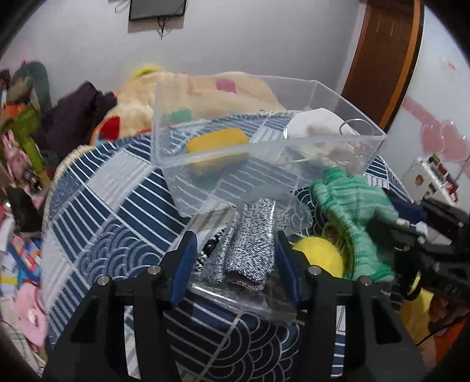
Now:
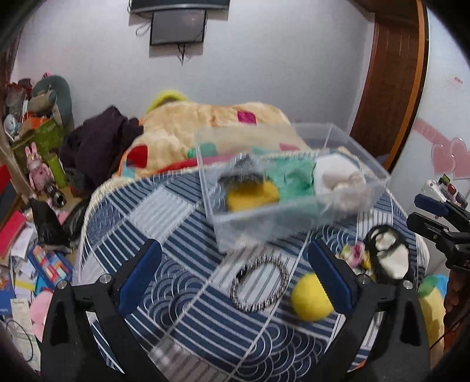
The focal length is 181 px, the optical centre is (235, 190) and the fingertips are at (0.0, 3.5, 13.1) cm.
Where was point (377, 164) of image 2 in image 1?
[371, 122]
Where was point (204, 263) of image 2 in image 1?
[162, 232]
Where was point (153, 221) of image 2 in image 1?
[110, 186]
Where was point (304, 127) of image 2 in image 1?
[285, 83]
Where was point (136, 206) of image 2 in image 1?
[95, 172]
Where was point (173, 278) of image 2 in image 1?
[127, 250]
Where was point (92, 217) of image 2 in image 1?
[55, 191]
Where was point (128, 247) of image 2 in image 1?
[82, 218]
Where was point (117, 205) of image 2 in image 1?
[76, 175]
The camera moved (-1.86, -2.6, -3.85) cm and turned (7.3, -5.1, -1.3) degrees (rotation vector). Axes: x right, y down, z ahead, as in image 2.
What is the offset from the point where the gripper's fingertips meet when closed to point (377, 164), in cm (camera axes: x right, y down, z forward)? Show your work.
Match in image 1: (371, 122)
Lens distortion: too large to triangulate
Estimated depth: about 20.6 cm
Right of the camera: about 21.3 cm
Down from the camera: about -3.8 cm
Offset = (right, down, depth) - fingertips = (21.3, -3.8, 20.6) - (0.0, 3.5, 13.1) = (21.3, -7.3, 7.5) cm
Between the fingers? no
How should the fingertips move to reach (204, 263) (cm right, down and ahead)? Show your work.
Match in image 1: (162, 232)
Lens distortion: too large to triangulate
Estimated depth: about 18.5 cm
Right of the camera: about -3.3 cm
Down from the camera: about 8.0 cm
Offset = (right, down, depth) - fingertips = (-3.3, 8.0, 18.5) - (0.0, 3.5, 13.1) = (-3.3, 4.5, 5.4) cm
Between the fingers? no
